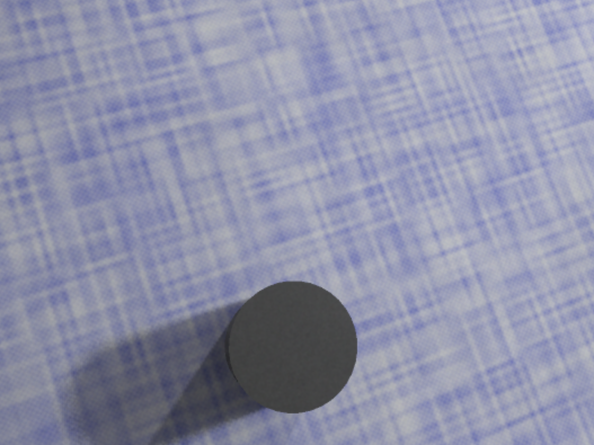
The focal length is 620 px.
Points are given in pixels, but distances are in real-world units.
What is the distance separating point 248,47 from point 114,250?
10.7 centimetres

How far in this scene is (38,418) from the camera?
237mm

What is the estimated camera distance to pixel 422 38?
0.955 ft

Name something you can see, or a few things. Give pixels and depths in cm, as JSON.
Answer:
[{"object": "cylinder", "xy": [292, 347], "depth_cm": 20.9}]

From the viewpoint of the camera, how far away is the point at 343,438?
252mm

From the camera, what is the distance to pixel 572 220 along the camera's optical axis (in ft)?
0.934

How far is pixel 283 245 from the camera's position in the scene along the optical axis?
263mm

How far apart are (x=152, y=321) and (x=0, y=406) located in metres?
0.063

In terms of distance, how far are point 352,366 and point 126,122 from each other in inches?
5.49

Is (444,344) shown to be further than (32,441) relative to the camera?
Yes

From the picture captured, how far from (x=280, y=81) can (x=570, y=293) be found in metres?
0.163

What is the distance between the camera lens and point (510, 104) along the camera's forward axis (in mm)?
291

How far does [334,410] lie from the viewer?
25.3 centimetres

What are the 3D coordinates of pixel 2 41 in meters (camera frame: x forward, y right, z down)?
(0.262, -0.124, -0.076)

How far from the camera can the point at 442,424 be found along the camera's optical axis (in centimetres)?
25.8

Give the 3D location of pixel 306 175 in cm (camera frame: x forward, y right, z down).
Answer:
(27.0, 0.4, -2.1)
